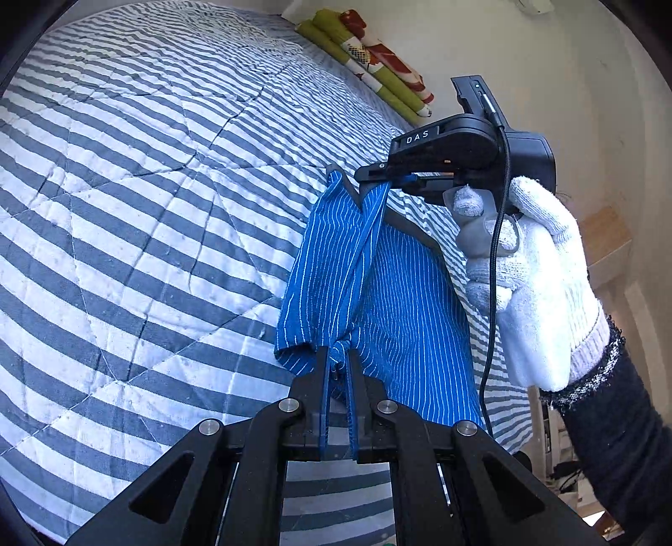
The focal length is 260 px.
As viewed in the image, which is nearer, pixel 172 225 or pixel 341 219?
pixel 172 225

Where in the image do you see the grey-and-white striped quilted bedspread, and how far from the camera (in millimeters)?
(147, 189), 115 millimeters

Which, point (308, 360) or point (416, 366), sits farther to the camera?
point (416, 366)

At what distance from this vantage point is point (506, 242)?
13.7 cm

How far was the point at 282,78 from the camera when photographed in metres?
0.322

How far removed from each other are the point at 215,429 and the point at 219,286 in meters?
0.085

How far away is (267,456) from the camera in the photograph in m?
0.053

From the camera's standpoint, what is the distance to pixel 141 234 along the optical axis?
0.105 m

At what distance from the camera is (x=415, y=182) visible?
224 millimetres

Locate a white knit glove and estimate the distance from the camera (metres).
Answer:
(542,286), 0.123 metres

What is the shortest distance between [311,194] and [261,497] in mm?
226

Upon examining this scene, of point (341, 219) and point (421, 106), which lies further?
point (421, 106)

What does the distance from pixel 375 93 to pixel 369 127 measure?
0.876m

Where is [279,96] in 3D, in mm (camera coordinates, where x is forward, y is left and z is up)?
(277, 79, 257)

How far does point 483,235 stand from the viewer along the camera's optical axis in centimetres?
15.2

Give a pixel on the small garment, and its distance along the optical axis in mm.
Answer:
(390, 294), 208 mm

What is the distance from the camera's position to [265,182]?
7.59 inches

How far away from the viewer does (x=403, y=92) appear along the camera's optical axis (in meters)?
1.090

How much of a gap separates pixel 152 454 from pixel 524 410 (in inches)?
30.71

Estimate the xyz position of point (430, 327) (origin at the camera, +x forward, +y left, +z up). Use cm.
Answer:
(21.7, -8.2, -3.7)
